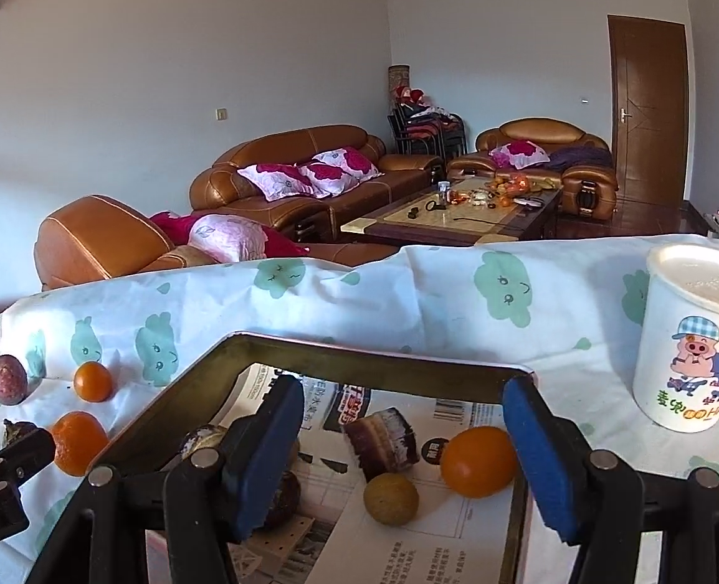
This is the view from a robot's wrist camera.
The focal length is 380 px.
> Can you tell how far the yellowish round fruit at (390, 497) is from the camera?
~0.155 meters.
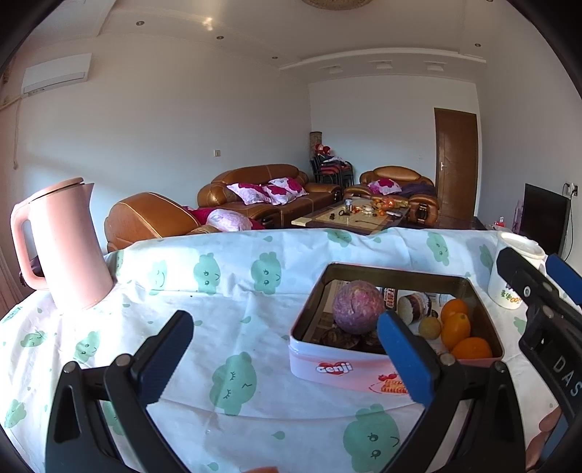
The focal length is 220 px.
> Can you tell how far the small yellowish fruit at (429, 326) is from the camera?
~0.188 meters.
